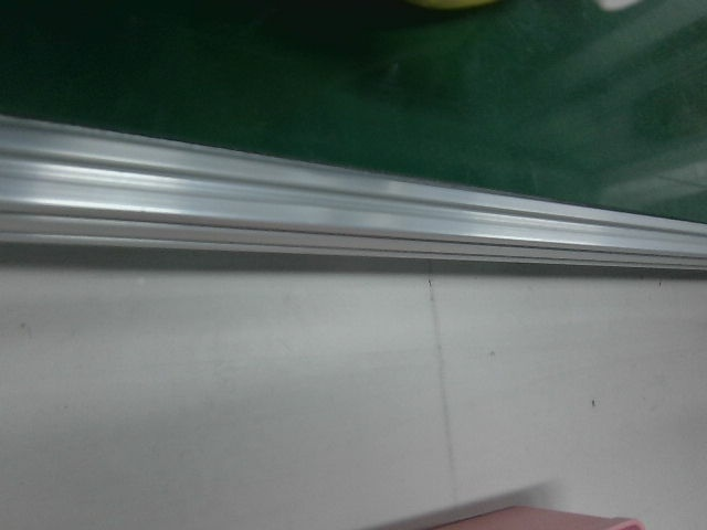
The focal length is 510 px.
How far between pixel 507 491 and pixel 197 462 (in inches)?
11.04

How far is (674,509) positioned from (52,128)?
2.327ft

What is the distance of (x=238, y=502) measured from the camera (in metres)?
0.324

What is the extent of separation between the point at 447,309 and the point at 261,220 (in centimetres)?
31.7

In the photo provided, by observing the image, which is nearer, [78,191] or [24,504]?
[78,191]

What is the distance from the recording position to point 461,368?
44.7cm

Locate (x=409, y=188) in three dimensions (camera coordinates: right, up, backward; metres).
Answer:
(0.021, 0.030, -0.196)

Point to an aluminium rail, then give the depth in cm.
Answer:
(331, 205), 17.5 cm

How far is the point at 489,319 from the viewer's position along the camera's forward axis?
0.477 metres

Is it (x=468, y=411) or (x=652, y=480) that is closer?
(x=468, y=411)

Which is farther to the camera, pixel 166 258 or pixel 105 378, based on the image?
pixel 166 258

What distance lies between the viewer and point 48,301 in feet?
0.944

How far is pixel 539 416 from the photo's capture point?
1.607 ft

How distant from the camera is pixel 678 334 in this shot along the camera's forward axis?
659 mm

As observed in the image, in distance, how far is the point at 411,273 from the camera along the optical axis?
43.7 cm

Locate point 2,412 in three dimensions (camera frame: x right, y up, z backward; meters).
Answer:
(-0.186, -0.078, -0.267)

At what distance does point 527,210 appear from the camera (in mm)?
235

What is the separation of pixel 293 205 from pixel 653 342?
0.608 meters
